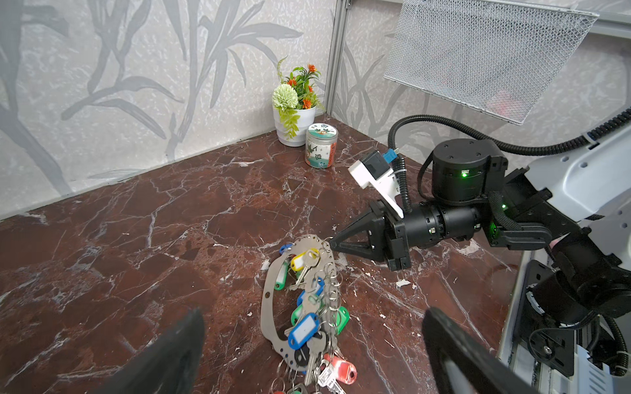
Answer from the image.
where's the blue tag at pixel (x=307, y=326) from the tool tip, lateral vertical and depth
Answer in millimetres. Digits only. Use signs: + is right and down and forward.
(-6, 159, 109)
